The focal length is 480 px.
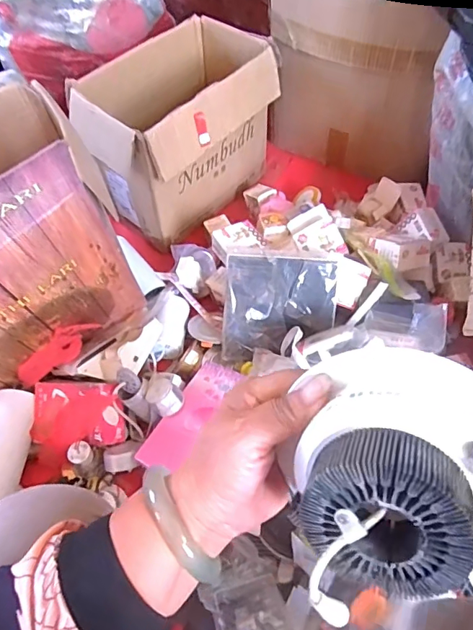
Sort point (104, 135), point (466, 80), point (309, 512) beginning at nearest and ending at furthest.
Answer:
1. point (309, 512)
2. point (466, 80)
3. point (104, 135)

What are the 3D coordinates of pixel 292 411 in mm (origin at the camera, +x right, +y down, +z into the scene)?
(30, 52, 260)

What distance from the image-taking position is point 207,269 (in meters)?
0.958

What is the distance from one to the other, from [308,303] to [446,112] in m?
0.391

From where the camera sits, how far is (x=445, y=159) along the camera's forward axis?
87.2 centimetres

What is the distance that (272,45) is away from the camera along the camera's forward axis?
100.5cm

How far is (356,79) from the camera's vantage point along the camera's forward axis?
3.215 ft

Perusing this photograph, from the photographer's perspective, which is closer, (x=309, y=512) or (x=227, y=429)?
(x=309, y=512)

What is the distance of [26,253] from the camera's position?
59.4 centimetres

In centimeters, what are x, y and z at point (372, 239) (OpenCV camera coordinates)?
(26.5, -14.7, 93.8)

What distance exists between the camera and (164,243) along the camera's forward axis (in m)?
1.052

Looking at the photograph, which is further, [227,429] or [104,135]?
[104,135]

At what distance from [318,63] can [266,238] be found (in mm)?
380

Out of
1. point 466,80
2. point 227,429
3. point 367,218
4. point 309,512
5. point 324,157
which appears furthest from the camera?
point 324,157

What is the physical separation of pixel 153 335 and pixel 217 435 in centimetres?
61.0

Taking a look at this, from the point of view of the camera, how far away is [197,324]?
3.013 feet

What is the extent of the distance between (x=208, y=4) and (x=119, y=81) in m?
0.674

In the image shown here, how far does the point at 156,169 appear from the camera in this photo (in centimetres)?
87.2

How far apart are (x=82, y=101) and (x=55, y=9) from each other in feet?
1.118

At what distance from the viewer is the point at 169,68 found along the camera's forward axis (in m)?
1.052

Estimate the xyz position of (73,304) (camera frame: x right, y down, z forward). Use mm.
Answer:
(-251, -16, 739)

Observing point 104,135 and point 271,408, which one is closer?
point 271,408

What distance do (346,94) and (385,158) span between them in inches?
6.78
